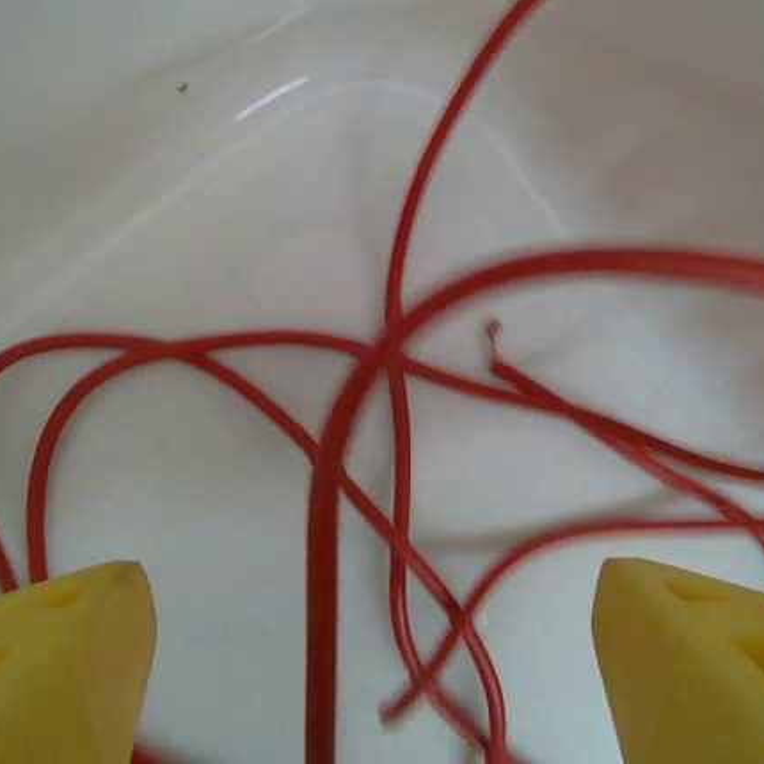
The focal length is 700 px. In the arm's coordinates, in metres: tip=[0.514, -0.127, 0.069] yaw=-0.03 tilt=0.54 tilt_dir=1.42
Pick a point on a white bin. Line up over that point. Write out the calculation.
White bin: at (144, 123)
Where the gripper would land: (357, 536)
Error right in the image ≈ -0.038 m
Error up in the image ≈ 0.075 m
Image right, in the arm's axes = (cos(yaw), sin(yaw)) = (cos(-0.03), sin(-0.03)) = (1.000, -0.030)
Image up, in the arm's axes = (-sin(yaw), cos(yaw)) = (0.030, 1.000)
Move = error right × image right + error up × image up = -0.038 × (1.000, -0.030) + 0.075 × (0.030, 1.000) = (-0.036, 0.076) m
Target = tip + move = (0.514, -0.127) + (-0.036, 0.076) = (0.478, -0.051) m
Length of the move = √((-0.036)² + 0.076²) = 0.084 m
Lined up to begin with (within 0.02 m)? 0.084 ≥ 0.02, so no
